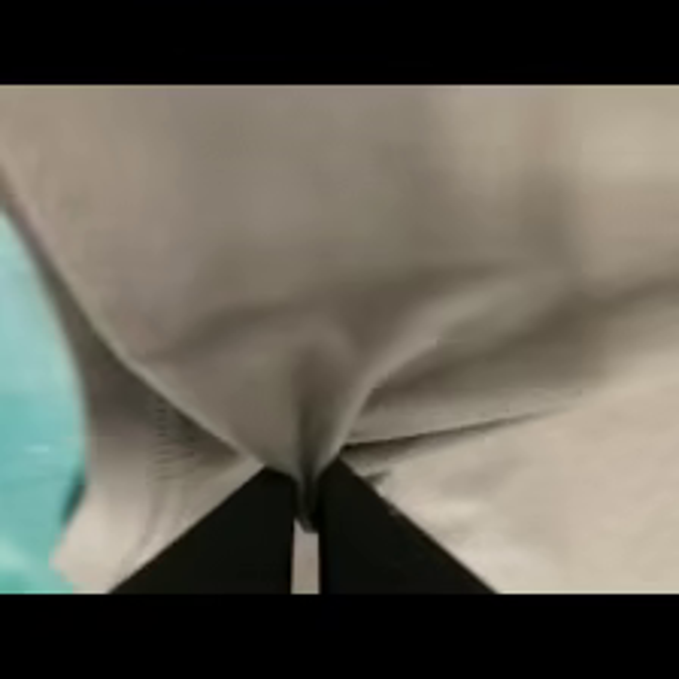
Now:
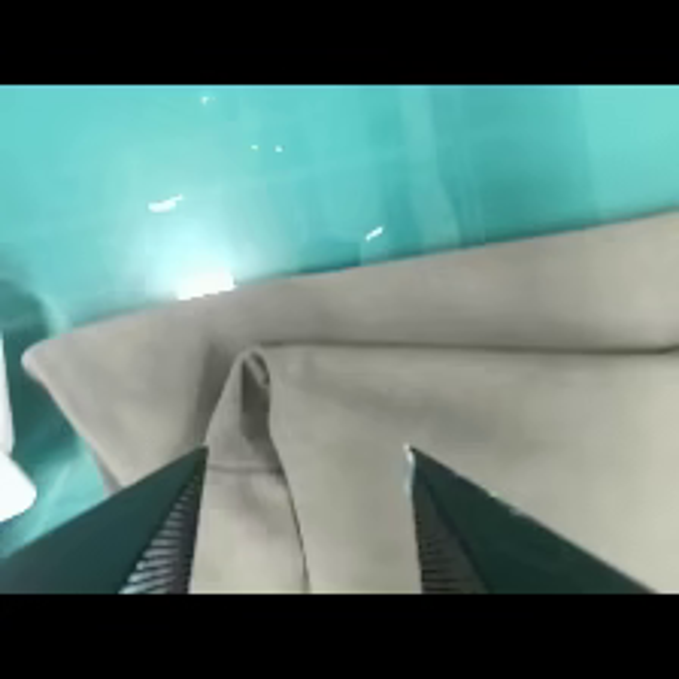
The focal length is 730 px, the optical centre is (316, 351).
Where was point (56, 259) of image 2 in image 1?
out of view
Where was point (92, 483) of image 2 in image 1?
[13, 356]
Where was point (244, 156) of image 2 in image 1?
out of view
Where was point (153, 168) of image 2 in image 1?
out of view
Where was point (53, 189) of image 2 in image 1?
out of view
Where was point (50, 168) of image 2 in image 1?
out of view
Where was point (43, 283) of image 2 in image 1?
out of view
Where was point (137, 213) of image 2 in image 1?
out of view
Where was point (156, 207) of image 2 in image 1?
out of view
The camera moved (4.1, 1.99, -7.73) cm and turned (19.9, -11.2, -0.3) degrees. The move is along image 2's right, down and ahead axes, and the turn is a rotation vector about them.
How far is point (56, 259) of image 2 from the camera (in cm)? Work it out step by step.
In image 1: out of view, so can't triangulate
Depth by eye ≈ 26.5 cm
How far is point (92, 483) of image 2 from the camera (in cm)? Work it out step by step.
In image 1: (13, 356)
Lens distortion: small
With the camera's turn undone = (13, 356) rotated by (-19.9, 11.2, 0.3) degrees = (157, 612)
Disparity in y = 612 − 483 = 129 px
Pixels from centre = 612 − 351 = 261 px
Depth = (focal length × move down − pixels from centre × move ahead) / disparity = (730 × 1.99 − 261 × (-7.73)) / 129 = (1452.7 − (-2017.53)) / 129 = 3470.23 / 129 = 26.9 cm
